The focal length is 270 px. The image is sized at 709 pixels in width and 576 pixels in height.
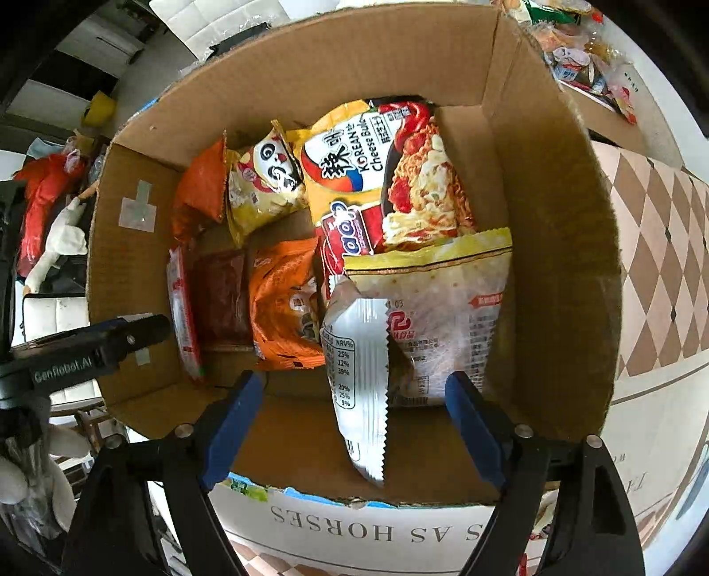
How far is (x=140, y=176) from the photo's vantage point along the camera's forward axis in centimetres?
18.4

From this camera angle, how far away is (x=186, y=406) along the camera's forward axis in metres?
0.178

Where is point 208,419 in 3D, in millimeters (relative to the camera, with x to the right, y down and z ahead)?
(-47, 39, 75)

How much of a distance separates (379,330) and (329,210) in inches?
3.69

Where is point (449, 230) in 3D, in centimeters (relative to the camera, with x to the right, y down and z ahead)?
(5.4, -4.0, 14.4)

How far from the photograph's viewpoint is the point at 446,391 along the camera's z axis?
10.8 centimetres

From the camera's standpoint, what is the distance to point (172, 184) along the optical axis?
22.5 cm

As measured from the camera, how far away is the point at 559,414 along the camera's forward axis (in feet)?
0.325

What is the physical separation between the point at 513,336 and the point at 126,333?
23.7cm

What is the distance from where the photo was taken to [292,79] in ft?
0.456

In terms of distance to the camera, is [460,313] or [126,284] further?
[126,284]

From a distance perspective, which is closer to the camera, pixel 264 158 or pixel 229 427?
pixel 229 427

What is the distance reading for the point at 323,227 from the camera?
0.520 ft

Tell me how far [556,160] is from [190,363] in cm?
29.6

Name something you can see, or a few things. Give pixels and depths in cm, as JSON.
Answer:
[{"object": "brown cardboard box", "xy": [554, 248], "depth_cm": 11.0}, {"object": "white-silver crimped packet", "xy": [361, 390], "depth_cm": 9.6}]

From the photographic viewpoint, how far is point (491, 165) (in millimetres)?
164

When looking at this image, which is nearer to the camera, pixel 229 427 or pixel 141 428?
pixel 229 427

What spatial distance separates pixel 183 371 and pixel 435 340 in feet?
0.801
